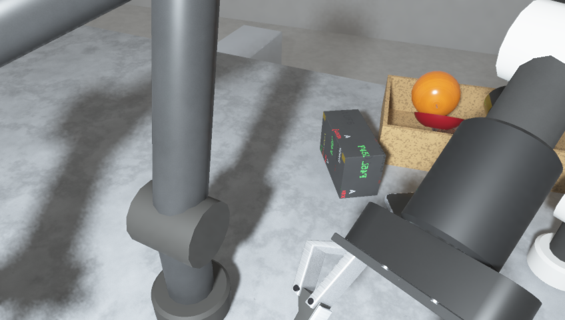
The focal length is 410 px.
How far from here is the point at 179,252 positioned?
1.215ft

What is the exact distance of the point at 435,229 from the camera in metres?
0.23

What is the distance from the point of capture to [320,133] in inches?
30.98

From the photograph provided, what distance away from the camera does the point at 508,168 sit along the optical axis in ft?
0.74

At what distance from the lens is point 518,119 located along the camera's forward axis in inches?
9.53

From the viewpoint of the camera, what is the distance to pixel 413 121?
2.708 feet

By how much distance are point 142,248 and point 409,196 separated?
15.58 inches

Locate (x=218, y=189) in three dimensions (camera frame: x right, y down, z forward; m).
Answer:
(-0.101, 0.046, 0.650)

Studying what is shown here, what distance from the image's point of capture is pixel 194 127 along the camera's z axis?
341mm

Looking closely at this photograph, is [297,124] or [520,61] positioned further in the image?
[297,124]

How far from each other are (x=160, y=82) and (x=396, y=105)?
0.63 metres

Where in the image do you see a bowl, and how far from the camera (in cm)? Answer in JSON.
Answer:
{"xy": [438, 121], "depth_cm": 69.6}

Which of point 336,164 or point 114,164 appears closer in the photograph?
point 336,164

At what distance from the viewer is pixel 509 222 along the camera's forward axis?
0.22 m

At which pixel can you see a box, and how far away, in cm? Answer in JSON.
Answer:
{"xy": [351, 153], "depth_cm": 60.0}

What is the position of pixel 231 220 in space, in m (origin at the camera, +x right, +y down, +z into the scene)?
(-0.074, 0.087, 0.596)

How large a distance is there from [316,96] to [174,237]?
60.0 cm

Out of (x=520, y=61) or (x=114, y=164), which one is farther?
(x=114, y=164)

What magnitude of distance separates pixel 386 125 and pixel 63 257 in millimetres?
507
